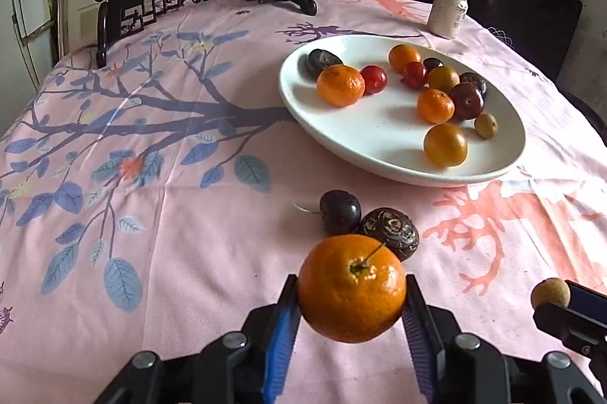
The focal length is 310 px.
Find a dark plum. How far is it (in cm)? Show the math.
Location: (339, 210)
Opposite edges: (320, 215), (361, 208)
Size in pixels = √((361 - 320)² + (215 - 208)²) = 42 px
Real size ≈ 2.7 cm
Depth = focal length × real size / size in pixels = 310 × 2.7 / 42 = 19.9 cm
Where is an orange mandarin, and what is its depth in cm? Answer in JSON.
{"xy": [352, 289], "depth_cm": 9.5}
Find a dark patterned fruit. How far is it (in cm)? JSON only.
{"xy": [391, 231], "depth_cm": 19.3}
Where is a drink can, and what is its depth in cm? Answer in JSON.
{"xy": [448, 12], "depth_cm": 47.0}
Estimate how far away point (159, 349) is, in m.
0.139
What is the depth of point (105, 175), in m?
0.207
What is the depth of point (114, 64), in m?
0.325
